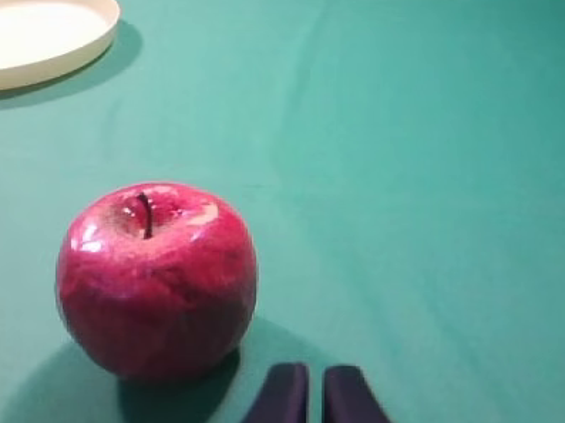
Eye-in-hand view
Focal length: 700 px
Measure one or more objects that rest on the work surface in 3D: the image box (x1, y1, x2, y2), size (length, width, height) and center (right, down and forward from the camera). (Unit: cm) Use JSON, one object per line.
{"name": "red apple", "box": [56, 182, 258, 380], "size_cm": [6.8, 6.1, 7.0], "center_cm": [-4.6, 3.7, 28.4]}

